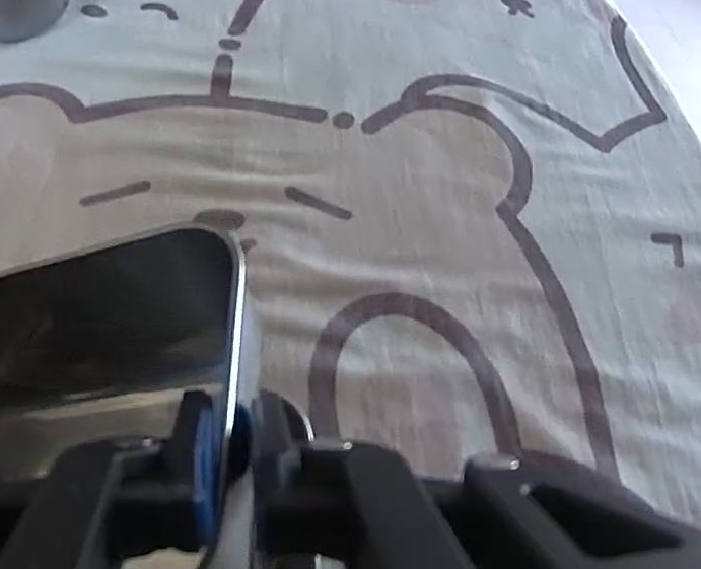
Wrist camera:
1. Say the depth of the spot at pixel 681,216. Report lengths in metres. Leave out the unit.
0.418
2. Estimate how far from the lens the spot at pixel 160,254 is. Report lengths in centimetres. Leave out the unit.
18.4
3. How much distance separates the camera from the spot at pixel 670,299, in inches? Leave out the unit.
14.9
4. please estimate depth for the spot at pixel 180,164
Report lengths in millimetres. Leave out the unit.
382
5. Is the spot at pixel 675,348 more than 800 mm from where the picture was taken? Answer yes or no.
no
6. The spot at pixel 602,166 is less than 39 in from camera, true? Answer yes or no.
yes
